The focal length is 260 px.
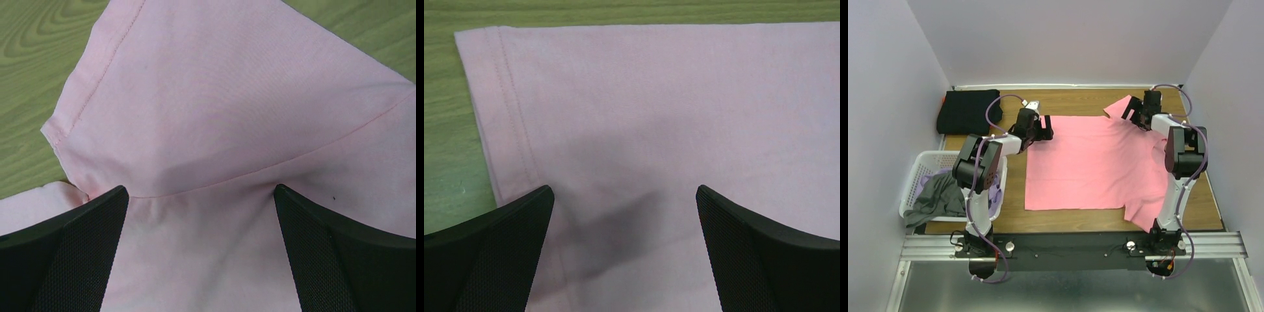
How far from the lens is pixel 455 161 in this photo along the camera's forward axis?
140mm

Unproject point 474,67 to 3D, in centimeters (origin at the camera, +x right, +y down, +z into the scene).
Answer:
(-9.2, -5.3, 14.5)

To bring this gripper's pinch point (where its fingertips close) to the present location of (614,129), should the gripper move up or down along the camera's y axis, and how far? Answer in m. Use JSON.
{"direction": "up", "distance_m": 0.038}

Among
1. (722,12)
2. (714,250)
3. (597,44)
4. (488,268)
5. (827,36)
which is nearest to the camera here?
(488,268)

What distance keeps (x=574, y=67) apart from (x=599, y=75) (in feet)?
0.052

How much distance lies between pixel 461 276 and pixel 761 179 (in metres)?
0.198

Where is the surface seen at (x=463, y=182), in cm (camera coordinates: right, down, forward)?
(-9.5, 1.3, 14.1)

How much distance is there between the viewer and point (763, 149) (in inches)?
7.95

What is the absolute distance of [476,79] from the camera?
14.5 centimetres

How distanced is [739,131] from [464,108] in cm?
18.5

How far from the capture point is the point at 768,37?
21.0 cm

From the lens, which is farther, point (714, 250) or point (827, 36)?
point (827, 36)

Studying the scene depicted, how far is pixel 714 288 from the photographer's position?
183 mm

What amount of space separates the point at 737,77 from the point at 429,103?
0.205m

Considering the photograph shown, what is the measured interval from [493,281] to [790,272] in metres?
0.092

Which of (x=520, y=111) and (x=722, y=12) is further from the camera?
(x=722, y=12)

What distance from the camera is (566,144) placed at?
0.158 m

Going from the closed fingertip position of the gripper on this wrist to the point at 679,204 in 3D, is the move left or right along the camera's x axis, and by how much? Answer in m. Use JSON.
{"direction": "right", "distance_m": 0.038}

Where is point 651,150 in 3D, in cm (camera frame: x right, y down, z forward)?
(1.2, -0.6, 17.4)

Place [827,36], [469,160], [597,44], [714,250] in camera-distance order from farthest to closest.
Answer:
[827,36]
[597,44]
[469,160]
[714,250]

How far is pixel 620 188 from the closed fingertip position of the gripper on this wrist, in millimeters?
17

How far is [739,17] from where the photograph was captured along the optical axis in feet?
0.663

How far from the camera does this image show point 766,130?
20.4 centimetres

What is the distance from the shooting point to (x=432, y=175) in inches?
5.37

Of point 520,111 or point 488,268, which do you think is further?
point 520,111

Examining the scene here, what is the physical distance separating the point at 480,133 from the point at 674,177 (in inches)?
4.85

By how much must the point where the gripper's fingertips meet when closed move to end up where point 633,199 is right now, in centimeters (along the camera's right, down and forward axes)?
(0.7, 0.8, 2.0)
